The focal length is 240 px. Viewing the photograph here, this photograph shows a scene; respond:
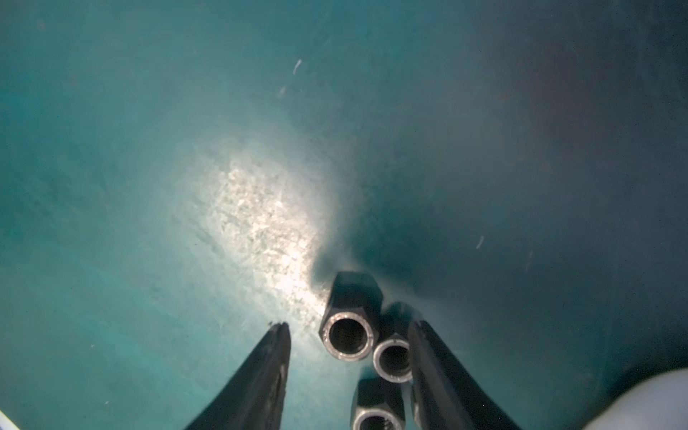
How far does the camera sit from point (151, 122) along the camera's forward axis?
0.11 metres

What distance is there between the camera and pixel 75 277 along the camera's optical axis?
127 millimetres

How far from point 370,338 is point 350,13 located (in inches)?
4.74

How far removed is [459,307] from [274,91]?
0.12 metres

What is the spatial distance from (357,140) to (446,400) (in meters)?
0.09

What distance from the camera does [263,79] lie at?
0.10 meters

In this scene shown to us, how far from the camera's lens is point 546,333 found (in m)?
0.11

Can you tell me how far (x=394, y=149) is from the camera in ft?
0.33

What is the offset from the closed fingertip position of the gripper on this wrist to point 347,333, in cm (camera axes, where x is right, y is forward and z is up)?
(0.1, 1.1, 0.0)

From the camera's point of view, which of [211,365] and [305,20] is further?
[211,365]

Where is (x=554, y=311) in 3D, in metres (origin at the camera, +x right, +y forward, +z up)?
(0.092, 0.105, -0.041)

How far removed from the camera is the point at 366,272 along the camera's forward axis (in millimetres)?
110

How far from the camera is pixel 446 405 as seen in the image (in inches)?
2.53

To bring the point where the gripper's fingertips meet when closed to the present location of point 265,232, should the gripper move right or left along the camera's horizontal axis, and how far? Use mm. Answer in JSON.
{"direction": "left", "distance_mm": 36}

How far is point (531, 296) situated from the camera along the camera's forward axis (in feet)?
0.34

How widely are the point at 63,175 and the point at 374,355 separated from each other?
16.8 centimetres

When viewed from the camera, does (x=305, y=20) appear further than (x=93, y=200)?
No

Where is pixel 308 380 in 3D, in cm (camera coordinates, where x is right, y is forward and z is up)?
(-1.7, 12.4, -8.2)

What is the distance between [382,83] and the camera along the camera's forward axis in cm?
9.5

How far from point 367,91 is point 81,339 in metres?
0.20

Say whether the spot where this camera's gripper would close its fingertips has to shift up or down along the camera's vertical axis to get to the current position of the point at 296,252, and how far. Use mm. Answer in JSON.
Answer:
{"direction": "up", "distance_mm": 32}

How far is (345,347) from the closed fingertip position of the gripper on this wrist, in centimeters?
0.8

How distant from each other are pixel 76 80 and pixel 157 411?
0.17 meters

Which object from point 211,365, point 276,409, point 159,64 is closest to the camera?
point 276,409

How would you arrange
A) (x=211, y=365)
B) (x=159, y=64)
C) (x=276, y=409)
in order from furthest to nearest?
(x=211, y=365)
(x=159, y=64)
(x=276, y=409)

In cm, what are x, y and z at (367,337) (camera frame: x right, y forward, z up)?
(1.1, 10.0, -4.9)
